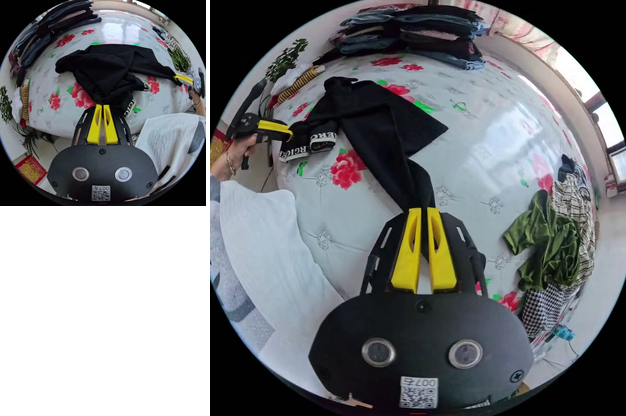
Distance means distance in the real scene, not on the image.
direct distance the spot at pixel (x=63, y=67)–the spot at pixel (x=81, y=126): 248 millimeters
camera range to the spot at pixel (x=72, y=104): 215 millimeters
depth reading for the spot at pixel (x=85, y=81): 194 millimeters
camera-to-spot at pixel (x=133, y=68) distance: 187 millimeters
